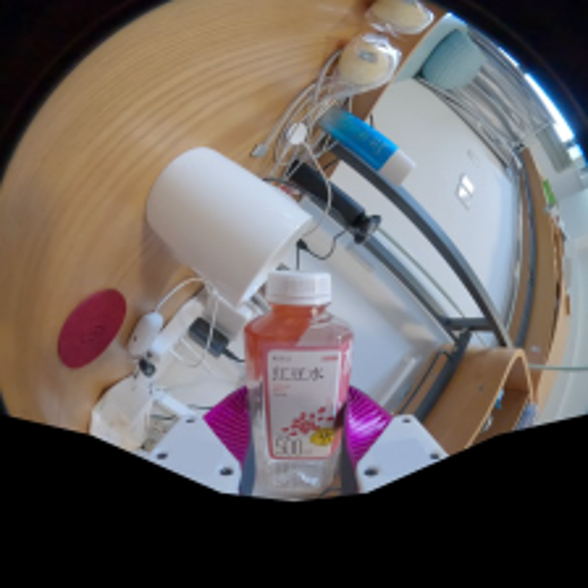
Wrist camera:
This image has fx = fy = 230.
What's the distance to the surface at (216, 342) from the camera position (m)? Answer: It's roughly 0.334 meters from the lens.
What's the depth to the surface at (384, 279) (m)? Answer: Its depth is about 0.498 meters.
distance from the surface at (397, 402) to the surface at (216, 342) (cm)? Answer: Straight line: 44.5 centimeters.
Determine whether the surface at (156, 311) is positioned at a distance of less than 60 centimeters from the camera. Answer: yes
